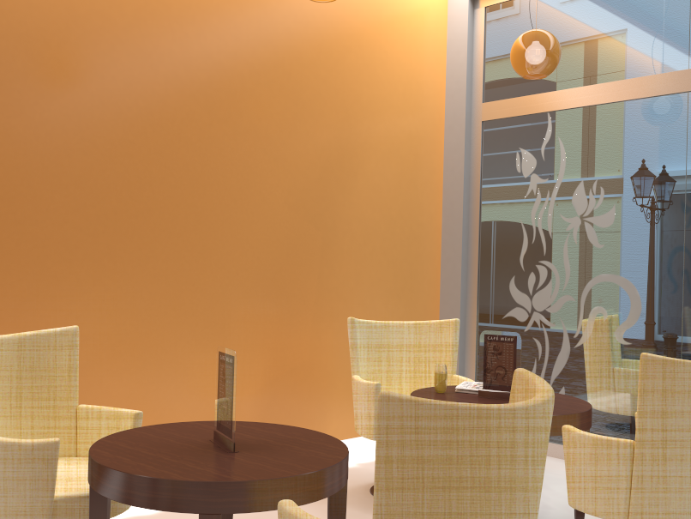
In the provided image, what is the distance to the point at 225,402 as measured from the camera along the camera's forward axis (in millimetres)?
2586

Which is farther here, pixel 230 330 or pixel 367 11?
pixel 367 11

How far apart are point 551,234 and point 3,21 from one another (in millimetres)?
3843

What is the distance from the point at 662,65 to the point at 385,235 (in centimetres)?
216

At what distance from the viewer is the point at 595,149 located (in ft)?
17.7

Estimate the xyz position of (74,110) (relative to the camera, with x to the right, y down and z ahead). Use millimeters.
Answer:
(-1410, -776, 3896)

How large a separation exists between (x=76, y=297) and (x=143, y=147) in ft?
3.00

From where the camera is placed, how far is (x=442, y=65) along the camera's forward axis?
6161 mm

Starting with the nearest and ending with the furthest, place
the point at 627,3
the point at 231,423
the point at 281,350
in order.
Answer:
the point at 231,423 → the point at 281,350 → the point at 627,3

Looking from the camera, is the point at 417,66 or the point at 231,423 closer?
the point at 231,423

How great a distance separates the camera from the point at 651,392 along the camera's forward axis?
2.88 meters

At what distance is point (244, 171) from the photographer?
15.5ft

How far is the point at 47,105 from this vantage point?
3.79m

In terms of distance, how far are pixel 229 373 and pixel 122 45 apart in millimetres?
2329

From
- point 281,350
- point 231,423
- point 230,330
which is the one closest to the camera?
point 231,423

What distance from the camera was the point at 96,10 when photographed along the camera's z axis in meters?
3.98

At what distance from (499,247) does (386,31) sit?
1.84m

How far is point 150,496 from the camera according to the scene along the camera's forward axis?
85.4 inches

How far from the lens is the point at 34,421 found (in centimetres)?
315

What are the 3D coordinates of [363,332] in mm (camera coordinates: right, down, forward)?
(112, 448, 4676)

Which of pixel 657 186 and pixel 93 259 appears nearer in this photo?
pixel 93 259

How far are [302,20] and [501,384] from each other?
2749 millimetres

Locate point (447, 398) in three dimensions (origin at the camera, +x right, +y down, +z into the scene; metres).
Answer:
(0.50, 0.68, 3.77)
